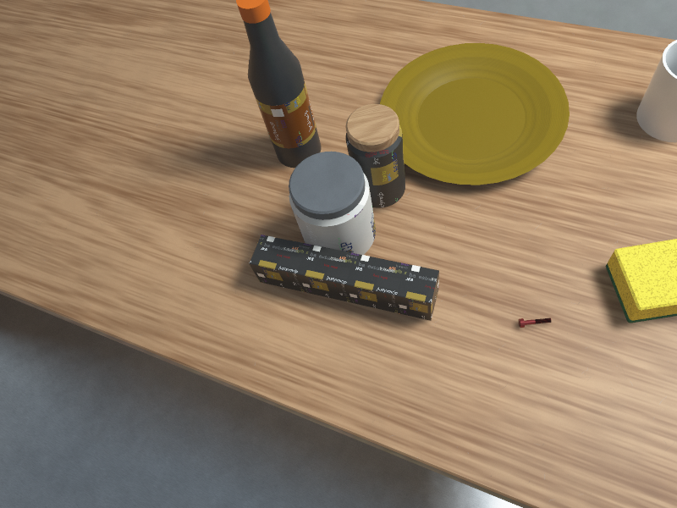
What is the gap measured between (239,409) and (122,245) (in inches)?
29.87

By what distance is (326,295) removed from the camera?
0.642 meters

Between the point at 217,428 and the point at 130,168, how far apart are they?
2.579 ft

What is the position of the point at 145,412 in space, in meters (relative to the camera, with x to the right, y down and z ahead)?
(-0.472, 0.389, 1.403)

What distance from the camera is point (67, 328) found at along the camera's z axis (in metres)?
1.548

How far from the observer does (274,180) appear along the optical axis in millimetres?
736

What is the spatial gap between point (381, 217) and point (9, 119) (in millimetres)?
595

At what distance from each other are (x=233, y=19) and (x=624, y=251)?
2.179ft

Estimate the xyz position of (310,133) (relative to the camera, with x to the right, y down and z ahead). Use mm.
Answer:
(-35, -148, 701)

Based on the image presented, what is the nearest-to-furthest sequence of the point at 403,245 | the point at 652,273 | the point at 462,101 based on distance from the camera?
1. the point at 652,273
2. the point at 403,245
3. the point at 462,101

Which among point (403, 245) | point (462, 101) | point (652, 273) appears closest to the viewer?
point (652, 273)

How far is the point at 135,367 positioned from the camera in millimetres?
1464

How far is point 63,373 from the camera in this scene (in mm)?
1484

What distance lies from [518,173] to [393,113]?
17.4 centimetres

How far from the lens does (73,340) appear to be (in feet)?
5.010

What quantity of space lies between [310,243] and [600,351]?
1.053 ft

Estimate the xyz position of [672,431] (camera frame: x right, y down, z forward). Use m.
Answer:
(0.310, 0.165, 0.531)

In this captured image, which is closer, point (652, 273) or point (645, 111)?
point (652, 273)

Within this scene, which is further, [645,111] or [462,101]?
[462,101]

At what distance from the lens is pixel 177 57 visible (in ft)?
2.871

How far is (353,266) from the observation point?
60.6 centimetres

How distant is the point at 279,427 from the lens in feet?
4.397
